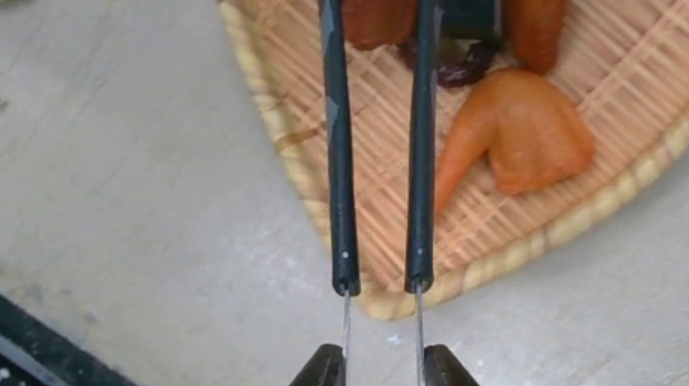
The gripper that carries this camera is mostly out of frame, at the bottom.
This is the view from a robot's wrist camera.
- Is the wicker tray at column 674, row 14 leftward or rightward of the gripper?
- Confirmed: right.
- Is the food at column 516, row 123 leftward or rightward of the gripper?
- Confirmed: right.
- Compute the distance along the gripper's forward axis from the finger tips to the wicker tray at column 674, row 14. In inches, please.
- 5.3 inches forward.
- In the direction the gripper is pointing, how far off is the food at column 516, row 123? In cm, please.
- 11.0 centimeters along the approach axis.
